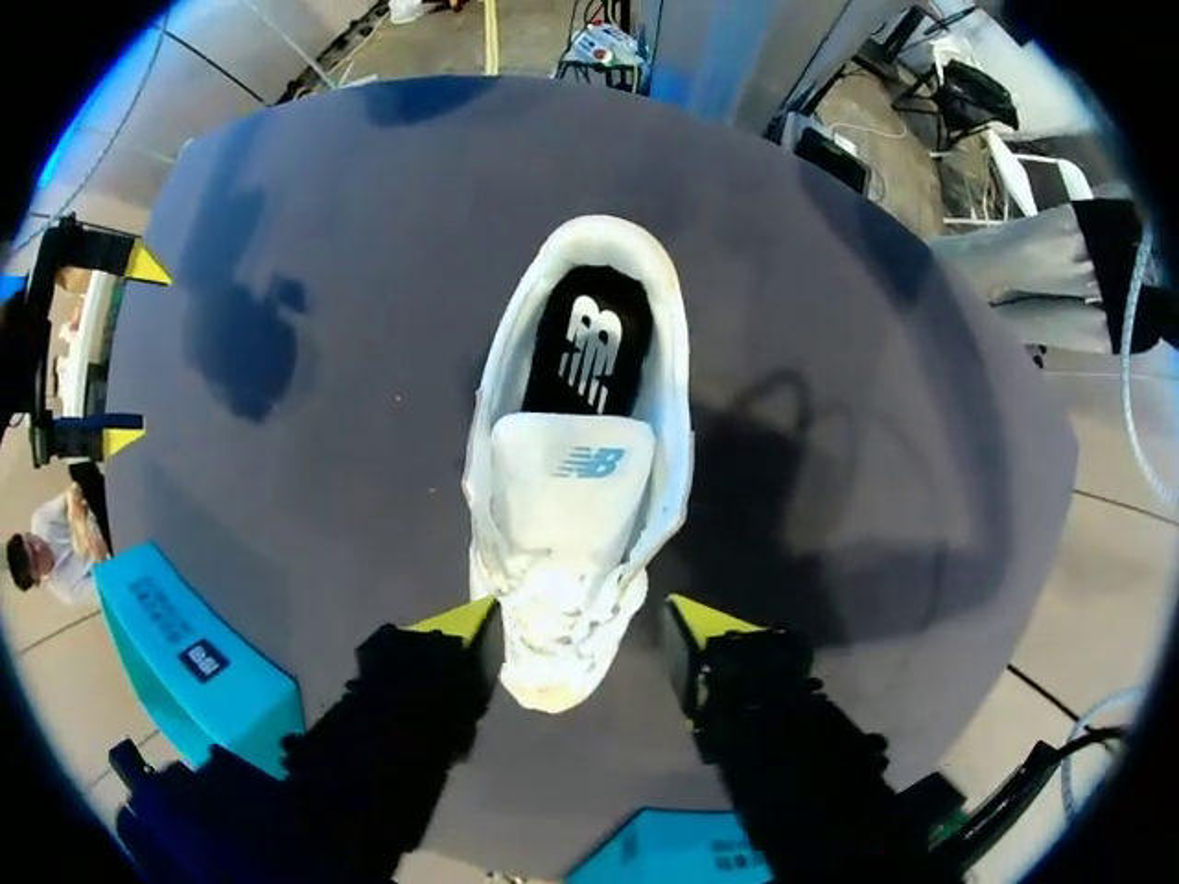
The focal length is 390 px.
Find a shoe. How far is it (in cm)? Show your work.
Pixel: (579, 446)
Edge pixels: (469, 448), (689, 480)
Apparent span = sqrt((689 - 469)^2 + (480 - 448)^2) = 222 px
Physical span: about 9.1 cm
Depth = focal length * physical span / apparent span = 390 * 9.1 / 222 = 16.0 cm
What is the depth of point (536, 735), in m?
0.279
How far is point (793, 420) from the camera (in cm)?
24.5
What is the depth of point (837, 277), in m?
0.231
